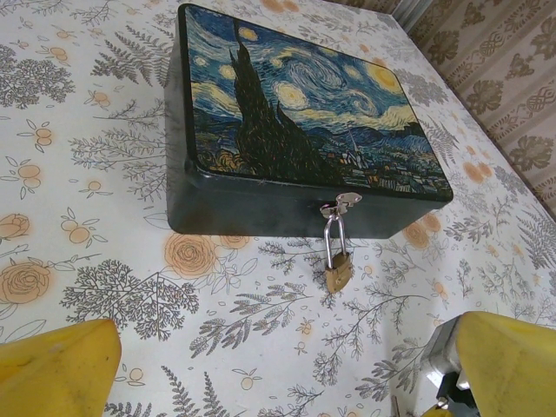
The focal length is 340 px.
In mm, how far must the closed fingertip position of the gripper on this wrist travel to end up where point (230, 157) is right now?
144

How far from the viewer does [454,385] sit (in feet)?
0.579

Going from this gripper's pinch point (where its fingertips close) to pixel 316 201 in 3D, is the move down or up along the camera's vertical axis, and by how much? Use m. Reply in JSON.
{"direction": "up", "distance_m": 0.040}

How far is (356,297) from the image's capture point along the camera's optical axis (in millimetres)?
312

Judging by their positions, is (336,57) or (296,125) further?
(336,57)

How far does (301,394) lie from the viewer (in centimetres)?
24.6

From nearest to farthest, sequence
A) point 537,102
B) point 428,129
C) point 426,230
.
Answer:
point 426,230, point 428,129, point 537,102

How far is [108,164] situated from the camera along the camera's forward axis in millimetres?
272

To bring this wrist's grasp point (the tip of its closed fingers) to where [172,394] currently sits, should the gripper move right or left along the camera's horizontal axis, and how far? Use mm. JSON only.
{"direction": "left", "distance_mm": 71}

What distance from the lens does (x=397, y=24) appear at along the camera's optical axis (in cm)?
71.3

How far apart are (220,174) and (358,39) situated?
50.6 centimetres

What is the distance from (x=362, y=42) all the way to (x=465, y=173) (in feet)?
0.947

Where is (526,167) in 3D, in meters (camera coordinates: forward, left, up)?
(0.635, -0.465, 0.079)

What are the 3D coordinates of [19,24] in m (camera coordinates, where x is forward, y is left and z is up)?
(0.302, 0.235, 0.165)

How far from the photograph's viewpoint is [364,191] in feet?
0.850

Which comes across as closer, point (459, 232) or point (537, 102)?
point (459, 232)

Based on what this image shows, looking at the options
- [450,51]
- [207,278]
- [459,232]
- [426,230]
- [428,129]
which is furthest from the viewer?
[450,51]

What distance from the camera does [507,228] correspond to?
49.0 cm

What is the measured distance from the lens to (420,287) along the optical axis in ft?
1.163

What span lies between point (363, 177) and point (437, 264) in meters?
0.186

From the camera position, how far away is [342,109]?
30.1 centimetres

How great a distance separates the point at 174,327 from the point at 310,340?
4.24 inches

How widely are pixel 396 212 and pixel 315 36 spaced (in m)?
0.361

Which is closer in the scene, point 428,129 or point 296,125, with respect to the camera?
point 296,125

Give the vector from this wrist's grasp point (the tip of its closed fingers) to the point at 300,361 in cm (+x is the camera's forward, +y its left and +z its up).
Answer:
(16.5, -1.3, -8.3)

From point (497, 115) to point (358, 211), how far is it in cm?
54.8

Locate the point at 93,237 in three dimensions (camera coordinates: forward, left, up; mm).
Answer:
(239, 133, -20)
